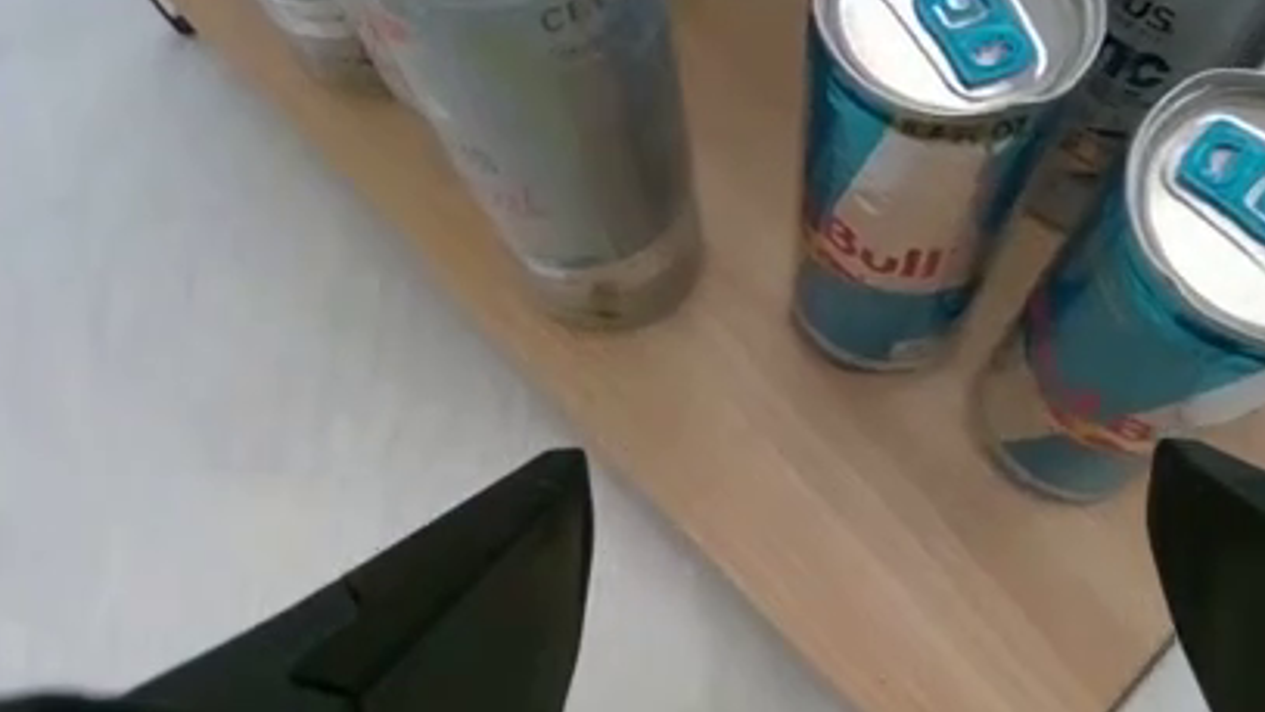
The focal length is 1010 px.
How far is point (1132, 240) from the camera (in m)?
0.17
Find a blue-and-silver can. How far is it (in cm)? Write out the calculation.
Position in the image: (958, 10)
Edges: (807, 126), (1043, 140)
Size in pixels = sqrt((1043 - 807)^2 + (140 - 126)^2) = 236 px
Real size ≈ 4.4 cm
Distance = focal length * real size / size in pixels = 1010 * 4.4 / 236 = 18.8 cm
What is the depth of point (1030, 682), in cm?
26.4
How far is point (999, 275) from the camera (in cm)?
30.4
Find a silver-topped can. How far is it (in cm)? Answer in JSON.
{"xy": [1251, 262], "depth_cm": 16.2}
